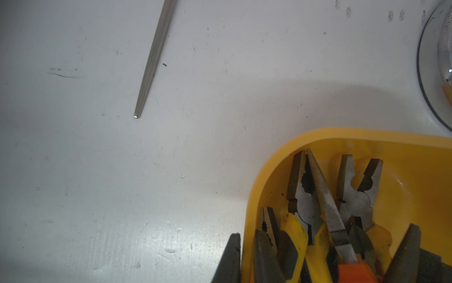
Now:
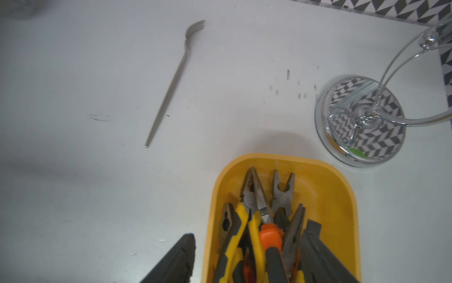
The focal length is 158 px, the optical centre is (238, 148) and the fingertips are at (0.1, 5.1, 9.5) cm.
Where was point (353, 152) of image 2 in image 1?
out of view
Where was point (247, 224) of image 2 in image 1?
[306, 254]
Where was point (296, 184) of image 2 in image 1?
[382, 177]
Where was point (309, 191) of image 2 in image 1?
[396, 184]
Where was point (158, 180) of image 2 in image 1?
[158, 166]
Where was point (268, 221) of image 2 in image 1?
[353, 258]
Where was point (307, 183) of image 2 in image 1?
[396, 172]
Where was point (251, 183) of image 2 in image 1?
[307, 178]
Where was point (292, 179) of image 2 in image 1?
[378, 170]
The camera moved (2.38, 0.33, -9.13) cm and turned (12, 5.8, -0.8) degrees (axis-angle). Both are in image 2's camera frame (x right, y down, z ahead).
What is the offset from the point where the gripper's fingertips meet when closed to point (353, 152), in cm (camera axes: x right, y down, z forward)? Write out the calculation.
Match in image 1: out of view, so can't triangulate
Depth ≈ 24.5 cm
Right of the camera = (x - centre x) × depth / focal length = (353 - 238) × 24.5 / 158 = 17.8 cm
Down from the camera = (y - centre y) × depth / focal length = (152 - 148) × 24.5 / 158 = 0.6 cm
Offset = (right, down, depth) - fingertips = (17.8, 0.6, 24.5) - (0.1, 5.1, 9.5) = (17.7, -4.5, 15.0) cm
Would closing now pinch that exact spot? no
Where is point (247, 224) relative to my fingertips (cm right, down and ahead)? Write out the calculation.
Match in image 1: (306, 254)
Lens distortion: small
Without the rotation = (306, 254) rotated by (-12, -5.8, 0.8) degrees = (296, 306)
Shift in y = 306 - 224 = 82 px
Pixels from centre = 306 - 148 = 158 px
Depth = (focal length × move down - pixels from centre × move ahead) / shift = (158 × 0.33 - 158 × (-9.13)) / 82 = (52.14 - (-1442.54)) / 82 = 1494.68 / 82 = 18.2 cm
Right of the camera ≈ 1.1 cm
Down from the camera ≈ 8.2 cm
Offset = (right, down, depth) - fingertips = (1.1, 8.2, 18.2) - (0.1, 5.1, 9.5) = (1.0, 3.1, 8.7) cm
Would closing now pinch that exact spot? no
